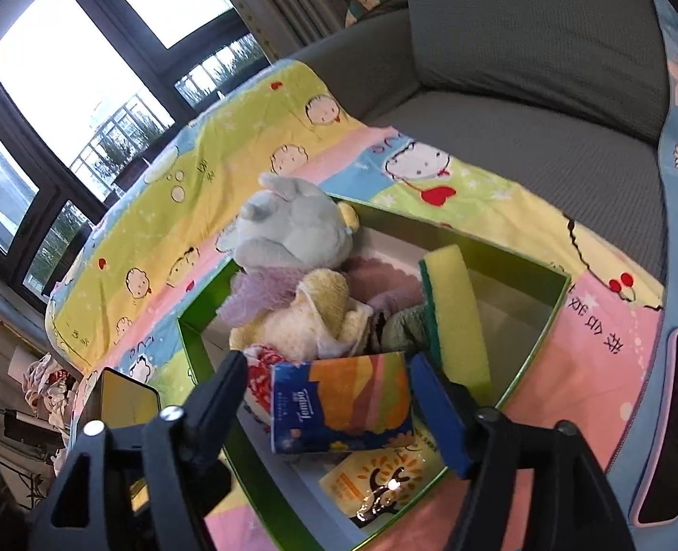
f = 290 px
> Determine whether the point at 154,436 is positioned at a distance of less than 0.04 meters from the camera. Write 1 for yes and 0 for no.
0
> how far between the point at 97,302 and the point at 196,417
around 0.721 meters
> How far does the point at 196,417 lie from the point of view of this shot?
around 0.070 meters
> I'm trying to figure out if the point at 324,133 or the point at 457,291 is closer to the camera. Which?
the point at 457,291
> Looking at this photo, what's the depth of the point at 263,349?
around 0.190 meters
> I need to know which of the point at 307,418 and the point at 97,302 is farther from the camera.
the point at 97,302
